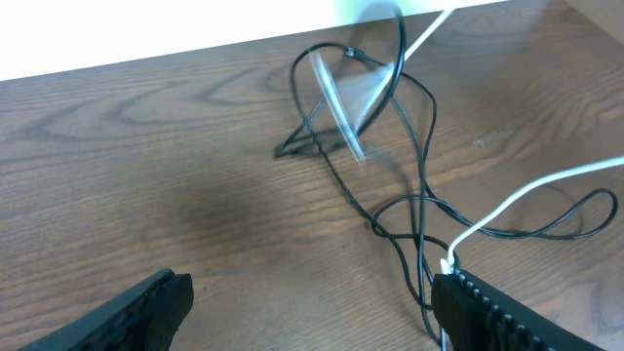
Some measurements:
### What's farther from the viewpoint: point x=15, y=139 or point x=150, y=32?
The more distant is point x=150, y=32.

### What's farther from the viewpoint: point x=78, y=154 or point x=99, y=59?
The more distant is point x=99, y=59.

### What's farther from the viewpoint: point x=76, y=67 or point x=184, y=212?
The more distant is point x=76, y=67.

### how far away is point x=543, y=246 from the camera in this shot
39.5 cm or so.

### Judging from the image, how far is point x=150, y=32 from point x=76, y=67?
Looks like 11.2 cm.

### Distance of point x=99, y=59 relative to point x=78, y=154?
That's roughly 15.4 cm.

